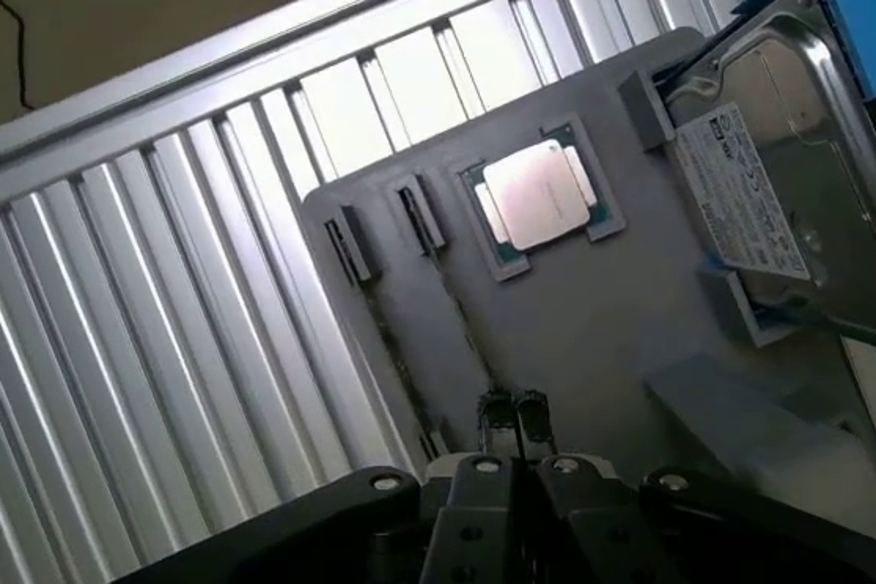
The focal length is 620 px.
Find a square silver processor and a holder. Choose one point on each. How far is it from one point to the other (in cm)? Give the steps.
Square silver processor: pixel (537, 194), depth ≈ 27.6 cm
Holder: pixel (588, 310), depth ≈ 28.9 cm
Offset across the image ≈ 5.9 cm
Depth offset = 28.9 − 27.6 = 1.3 cm
Straight-line distance = √(offset across the image² + depth offset²) = √(5.9² + 1.3²) = 6.0 cm
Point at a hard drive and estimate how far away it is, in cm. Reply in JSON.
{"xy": [791, 219], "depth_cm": 18.8}
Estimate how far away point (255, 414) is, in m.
0.310
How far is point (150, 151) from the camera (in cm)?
31.3
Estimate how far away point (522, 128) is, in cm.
29.0
